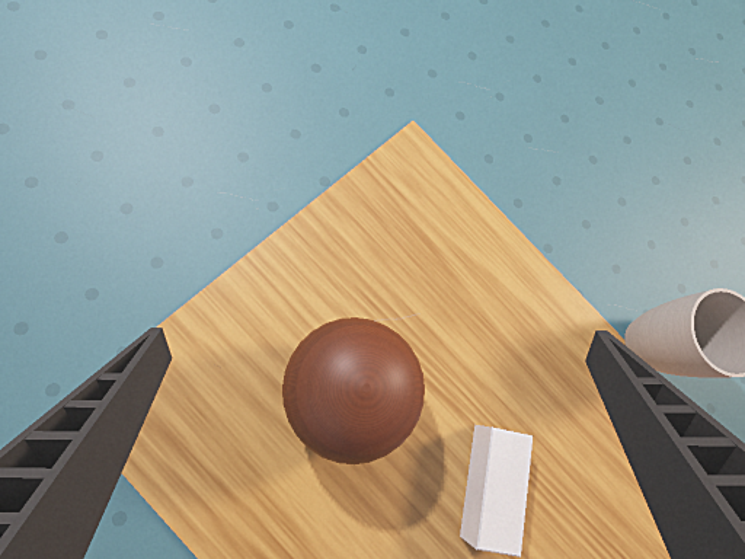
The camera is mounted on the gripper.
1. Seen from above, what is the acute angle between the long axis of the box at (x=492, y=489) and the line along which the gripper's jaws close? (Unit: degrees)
79°
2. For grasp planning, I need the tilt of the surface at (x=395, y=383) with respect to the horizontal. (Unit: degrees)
23°
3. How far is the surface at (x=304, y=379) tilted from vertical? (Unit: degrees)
42°
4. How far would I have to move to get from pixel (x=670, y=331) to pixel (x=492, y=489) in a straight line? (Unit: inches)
5.0 inches
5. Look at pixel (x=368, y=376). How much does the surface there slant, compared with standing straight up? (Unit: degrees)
81°
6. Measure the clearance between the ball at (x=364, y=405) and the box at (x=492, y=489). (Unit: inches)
1.7 inches
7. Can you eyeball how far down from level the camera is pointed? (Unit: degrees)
73°
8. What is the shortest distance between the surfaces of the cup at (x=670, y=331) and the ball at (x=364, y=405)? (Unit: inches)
5.4 inches
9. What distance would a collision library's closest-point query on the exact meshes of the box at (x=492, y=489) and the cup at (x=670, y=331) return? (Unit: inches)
3.4 inches
